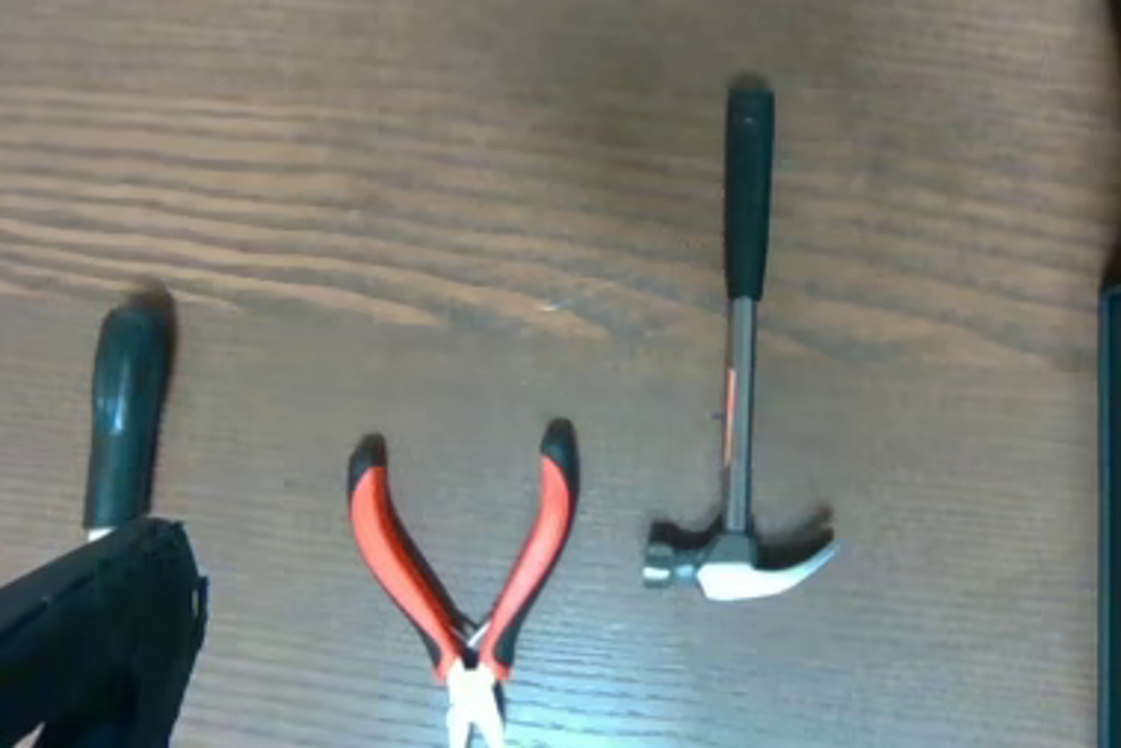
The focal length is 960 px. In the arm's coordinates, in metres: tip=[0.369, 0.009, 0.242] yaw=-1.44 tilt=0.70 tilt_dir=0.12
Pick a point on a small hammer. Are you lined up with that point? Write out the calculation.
Small hammer: pixel (711, 557)
Going straight down, the gripper lands at: (657, 508)
Gap right in the image: about 0.019 m
Gap up in the image: about -0.016 m
Image right, in the arm's axes = (cos(yaw), sin(yaw)) = (cos(-1.44), sin(-1.44)) = (0.130, -0.991)
Image up, in the arm's axes = (-sin(yaw), cos(yaw)) = (0.991, 0.130)
Move = gap right * image right + gap up * image up = 0.019 * (0.130, -0.991) + (-0.016) * (0.991, 0.130) = (-0.013, -0.021) m
Target = tip + move = (0.369, 0.009) + (-0.013, -0.021) = (0.356, -0.012) m
Distance to move = sqrt((-0.013)^2 + (-0.021)^2) = 0.025 m
Lined up (within 0.02 m)? 0.025 >= 0.02, so no
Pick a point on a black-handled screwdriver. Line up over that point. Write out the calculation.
Black-handled screwdriver: pixel (140, 326)
Going straight down, the gripper lands at: (657, 508)
Gap right in the image: about -0.181 m
Gap up in the image: about 0.058 m
Image right, in the arm's axes = (cos(yaw), sin(yaw)) = (cos(-1.44), sin(-1.44)) = (0.130, -0.991)
Image up, in the arm's axes = (-sin(yaw), cos(yaw)) = (0.991, 0.130)
Move = gap right * image right + gap up * image up = -0.181 * (0.130, -0.991) + 0.058 * (0.991, 0.130) = (0.034, 0.187) m
Target = tip + move = (0.369, 0.009) + (0.034, 0.187) = (0.403, 0.196) m
Distance to move = sqrt(0.034^2 + 0.187^2) = 0.190 m
Lined up already (within 0.02 m)? 0.190 >= 0.02, so no
